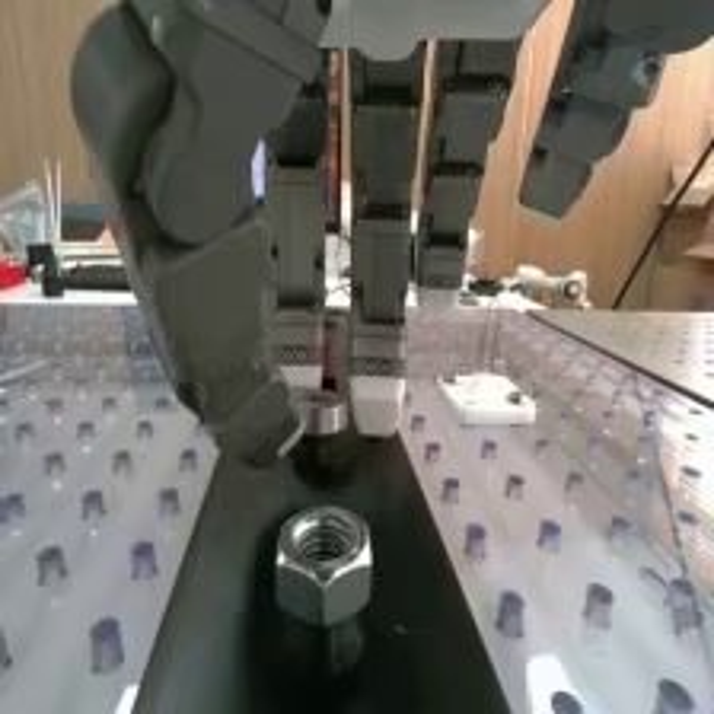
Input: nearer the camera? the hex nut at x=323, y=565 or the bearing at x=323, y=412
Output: The hex nut is nearer.
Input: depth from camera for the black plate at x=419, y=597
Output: Its depth is about 9.9 centimeters.
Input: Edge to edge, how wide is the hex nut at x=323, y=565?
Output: Around 1.8 centimeters, I'd say.
